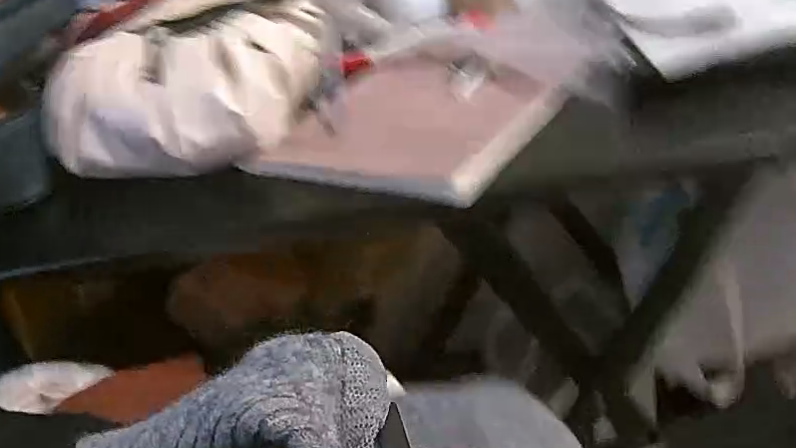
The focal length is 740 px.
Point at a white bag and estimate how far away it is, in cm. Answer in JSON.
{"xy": [201, 79], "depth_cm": 47.2}
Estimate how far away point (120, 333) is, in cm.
81.2
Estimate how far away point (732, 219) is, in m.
0.48
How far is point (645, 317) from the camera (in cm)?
54.4
